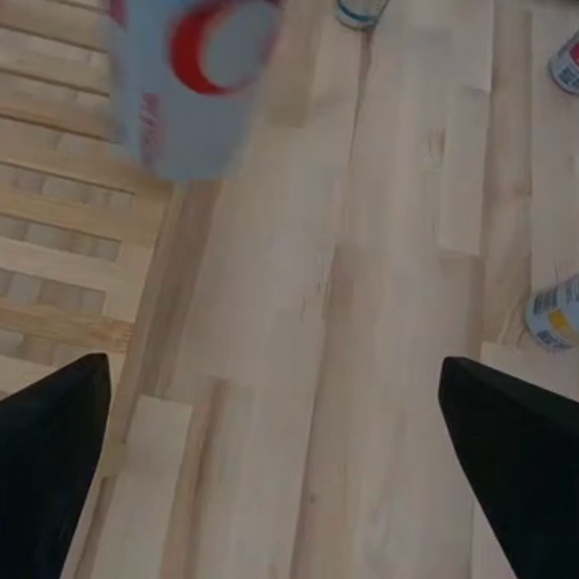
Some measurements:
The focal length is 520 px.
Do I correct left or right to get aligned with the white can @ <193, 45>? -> left
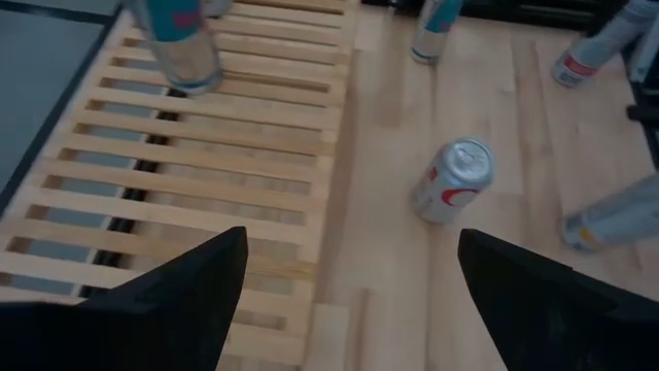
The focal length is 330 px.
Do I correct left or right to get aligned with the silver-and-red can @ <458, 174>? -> right
